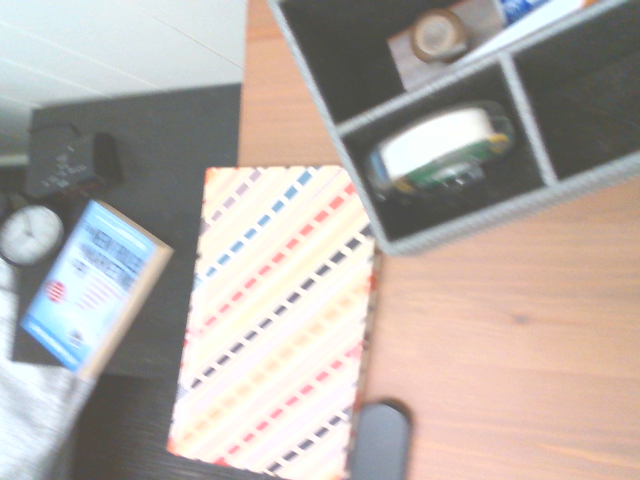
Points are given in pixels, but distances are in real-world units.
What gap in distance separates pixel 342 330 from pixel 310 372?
38 mm

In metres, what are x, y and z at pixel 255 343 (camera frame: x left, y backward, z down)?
(0.046, -0.427, 0.077)

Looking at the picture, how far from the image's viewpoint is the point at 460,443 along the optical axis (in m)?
0.374

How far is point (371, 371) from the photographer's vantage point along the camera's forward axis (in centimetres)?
40.0

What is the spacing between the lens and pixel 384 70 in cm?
38.0

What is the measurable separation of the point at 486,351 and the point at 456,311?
2.9cm

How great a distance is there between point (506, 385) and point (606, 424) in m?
0.056

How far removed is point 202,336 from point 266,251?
0.082 metres

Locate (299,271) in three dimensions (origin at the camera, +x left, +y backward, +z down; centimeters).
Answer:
(1.5, -41.3, 2.5)

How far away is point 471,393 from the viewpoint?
1.220 ft

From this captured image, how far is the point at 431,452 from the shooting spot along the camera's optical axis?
0.381m

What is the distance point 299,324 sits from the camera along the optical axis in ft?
1.355

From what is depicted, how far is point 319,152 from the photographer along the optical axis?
1.372 feet

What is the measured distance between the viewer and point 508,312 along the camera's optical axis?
0.364 m

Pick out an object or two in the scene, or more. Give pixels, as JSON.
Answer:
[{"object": "tape roll", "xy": [440, 151]}, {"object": "marker", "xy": [501, 36]}]
